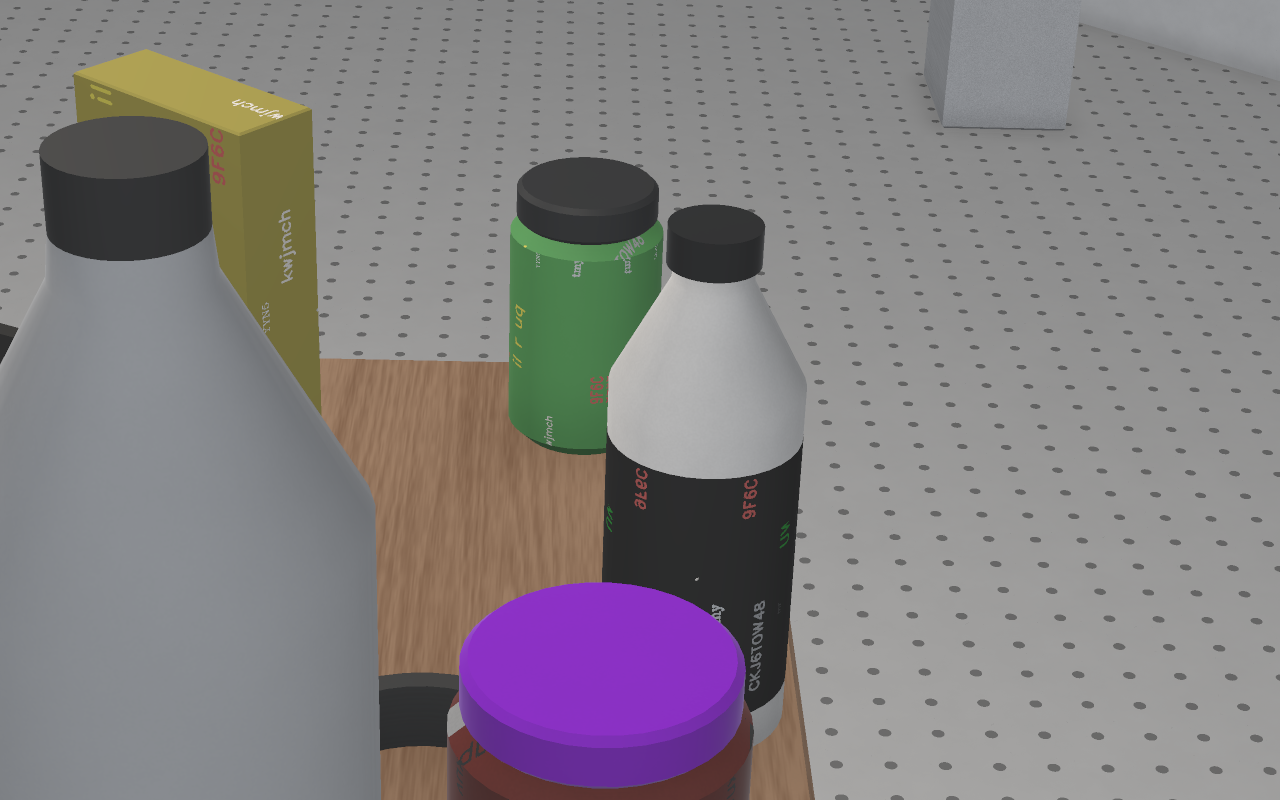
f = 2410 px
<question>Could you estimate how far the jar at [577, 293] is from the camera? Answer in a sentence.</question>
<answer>Measured from the camera, the jar at [577, 293] is 93.2 cm away.</answer>
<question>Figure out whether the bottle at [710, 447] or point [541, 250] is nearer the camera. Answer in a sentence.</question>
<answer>Comparing point [541, 250] with the bottle at [710, 447], the nearer to the camera is the bottle at [710, 447].</answer>
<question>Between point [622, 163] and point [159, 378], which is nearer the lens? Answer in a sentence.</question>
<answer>Between point [159, 378] and point [622, 163], the lens is nearest to point [159, 378].</answer>
